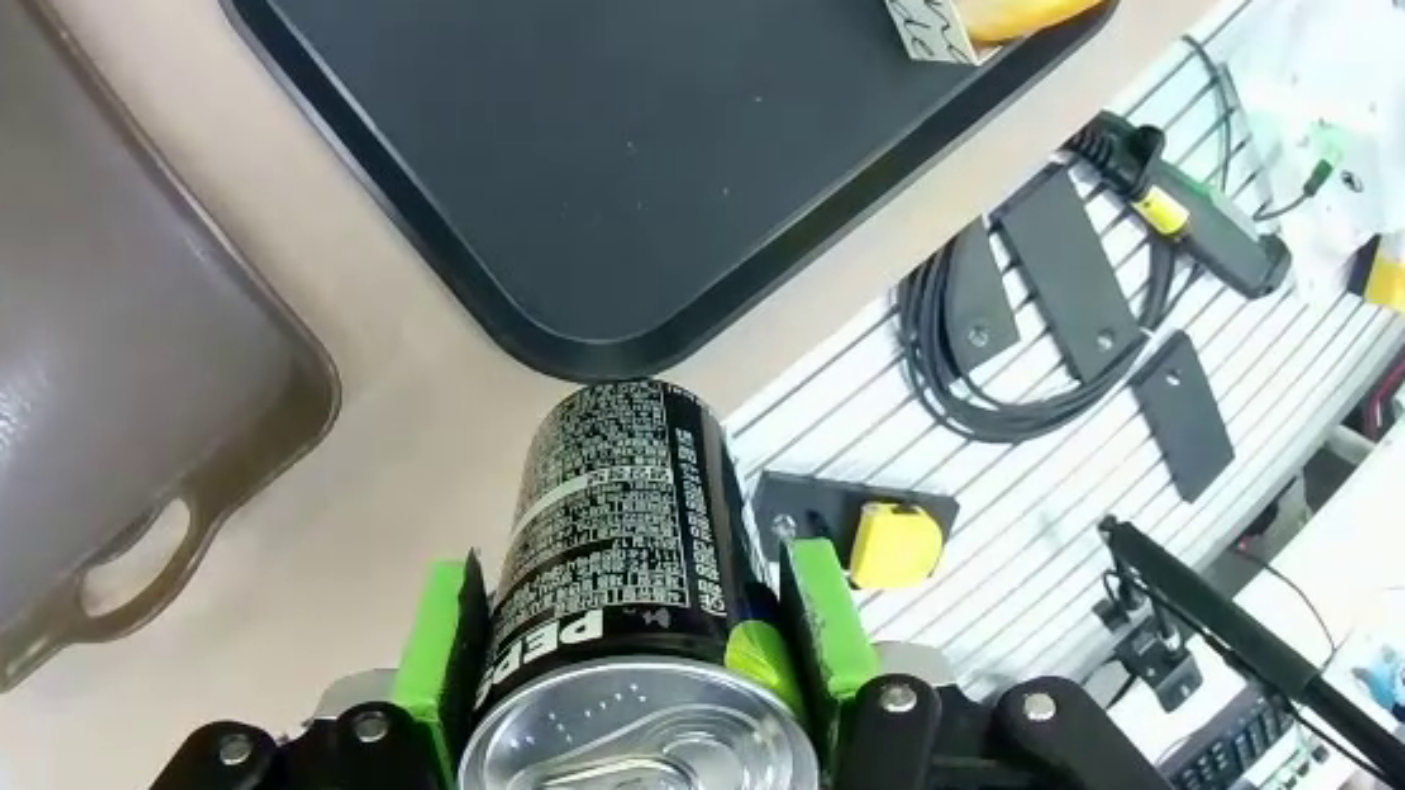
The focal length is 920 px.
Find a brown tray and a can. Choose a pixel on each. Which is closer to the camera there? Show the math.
Brown tray: pixel (51, 360), depth: about 33.6 cm
Can: pixel (636, 765), depth: about 11.3 cm
Depths: 11.3 < 33.6
Closer to the camera: can
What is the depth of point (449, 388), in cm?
36.9
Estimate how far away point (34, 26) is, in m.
0.29
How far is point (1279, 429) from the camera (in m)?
0.67
